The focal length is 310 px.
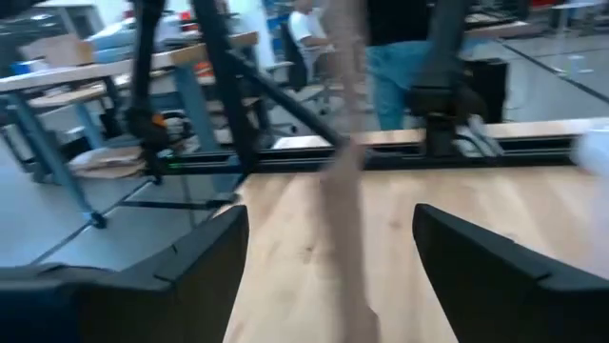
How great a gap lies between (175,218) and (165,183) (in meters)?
0.647

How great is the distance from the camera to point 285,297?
333 mm

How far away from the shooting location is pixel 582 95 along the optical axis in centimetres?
244.1

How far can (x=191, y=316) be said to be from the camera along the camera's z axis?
0.208ft

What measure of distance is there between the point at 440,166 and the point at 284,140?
376mm

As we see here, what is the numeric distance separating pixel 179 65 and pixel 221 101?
2.500ft

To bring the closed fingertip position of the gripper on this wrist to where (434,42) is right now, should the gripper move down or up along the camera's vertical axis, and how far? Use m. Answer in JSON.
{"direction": "up", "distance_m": 0.211}

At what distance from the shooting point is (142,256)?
67.50 inches

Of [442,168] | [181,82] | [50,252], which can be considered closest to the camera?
[442,168]

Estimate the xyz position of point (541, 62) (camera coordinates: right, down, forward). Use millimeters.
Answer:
(2553, -1141, 3248)

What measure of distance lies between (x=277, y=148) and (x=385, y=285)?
1.492 ft

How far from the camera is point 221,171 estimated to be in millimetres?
648

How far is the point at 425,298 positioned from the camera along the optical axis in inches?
11.84

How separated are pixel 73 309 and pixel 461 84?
1.666ft

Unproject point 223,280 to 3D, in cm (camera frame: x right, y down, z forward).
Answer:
(-2.1, 2.9, 8.0)

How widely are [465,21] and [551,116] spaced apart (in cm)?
239.3

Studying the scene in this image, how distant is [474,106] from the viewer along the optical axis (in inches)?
18.50

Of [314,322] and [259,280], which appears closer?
[314,322]

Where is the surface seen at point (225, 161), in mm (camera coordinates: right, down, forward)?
(-172, -17, 685)

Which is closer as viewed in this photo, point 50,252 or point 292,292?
point 292,292

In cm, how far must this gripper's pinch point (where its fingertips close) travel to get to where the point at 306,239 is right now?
31.2

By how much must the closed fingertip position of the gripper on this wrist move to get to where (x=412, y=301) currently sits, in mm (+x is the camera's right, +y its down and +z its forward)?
(97, 111, 191)

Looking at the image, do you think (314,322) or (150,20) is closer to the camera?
(314,322)

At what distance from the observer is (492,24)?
163.7 centimetres

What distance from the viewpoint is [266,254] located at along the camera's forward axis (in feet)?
1.312

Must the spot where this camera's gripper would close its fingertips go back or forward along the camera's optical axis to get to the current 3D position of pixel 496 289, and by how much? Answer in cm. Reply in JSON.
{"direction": "back", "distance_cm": 4.2}

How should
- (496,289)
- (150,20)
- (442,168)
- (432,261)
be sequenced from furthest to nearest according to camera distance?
(150,20) > (442,168) > (432,261) > (496,289)
